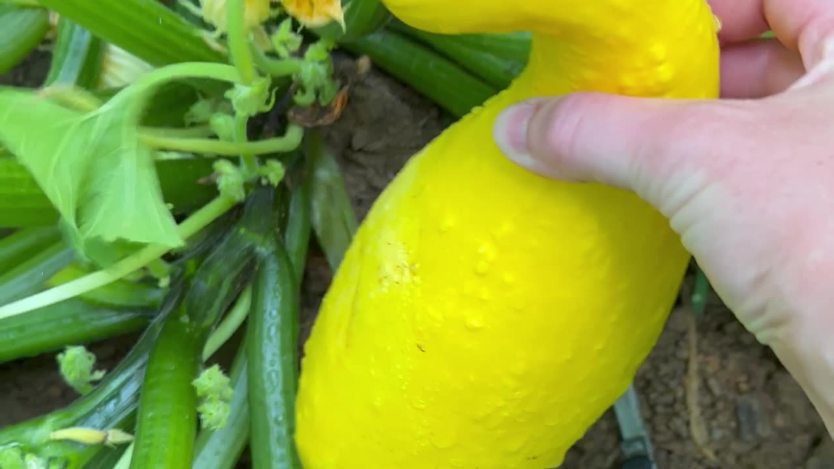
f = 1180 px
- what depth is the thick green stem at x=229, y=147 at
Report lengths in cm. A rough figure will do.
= 41
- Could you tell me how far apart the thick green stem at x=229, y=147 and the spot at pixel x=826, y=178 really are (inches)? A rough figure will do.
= 8
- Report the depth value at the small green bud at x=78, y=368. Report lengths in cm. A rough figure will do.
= 41
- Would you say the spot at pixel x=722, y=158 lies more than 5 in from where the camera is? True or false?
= True.
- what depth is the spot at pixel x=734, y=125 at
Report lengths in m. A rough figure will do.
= 0.33
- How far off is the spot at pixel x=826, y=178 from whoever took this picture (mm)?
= 324
